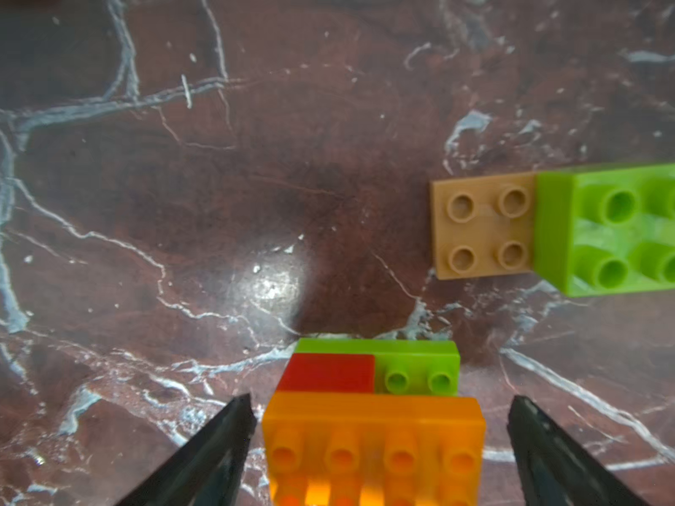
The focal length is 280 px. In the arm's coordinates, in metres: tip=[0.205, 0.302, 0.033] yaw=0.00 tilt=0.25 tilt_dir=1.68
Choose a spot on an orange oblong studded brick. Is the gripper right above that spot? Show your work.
Orange oblong studded brick: pixel (378, 450)
Going straight down, the gripper lands at: (380, 410)
Offset right in the picture ≈ 0.000 m
Offset up in the picture ≈ 0.000 m
Picture right, in the arm's axes = (cos(yaw), sin(yaw)) = (cos(0.00), sin(0.00)) = (1.000, 0.000)
Picture up, in the arm's axes = (-sin(yaw), cos(yaw)) = (0.000, 1.000)
Move = offset right · picture right + offset up · picture up = 0.000 · (1.000, 0.000) + 0.000 · (0.000, 1.000) = (0.000, 0.000) m
Target = tip + move = (0.205, 0.302) + (0.000, 0.000) = (0.205, 0.302) m
Distance to move = √(0.000² + 0.000²) = 0.000 m
Lined up (within 0.02 m)? 0.000 < 0.02, so yes
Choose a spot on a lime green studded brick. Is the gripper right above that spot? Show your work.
Lime green studded brick: pixel (614, 220)
Going straight down, the gripper lands at: (380, 410)
Offset right in the picture ≈ 0.058 m
Offset up in the picture ≈ 0.062 m
Picture right, in the arm's axes = (cos(yaw), sin(yaw)) = (cos(0.00), sin(0.00)) = (1.000, 0.000)
Picture up, in the arm's axes = (-sin(yaw), cos(yaw)) = (0.000, 1.000)
Move = offset right · picture right + offset up · picture up = 0.058 · (1.000, 0.000) + 0.062 · (0.000, 1.000) = (0.058, 0.062) m
Target = tip + move = (0.205, 0.302) + (0.058, 0.062) = (0.263, 0.364) m
Distance to move = √(0.058² + 0.062²) = 0.085 m
Lined up (within 0.02 m)? 0.085 ≥ 0.02, so no
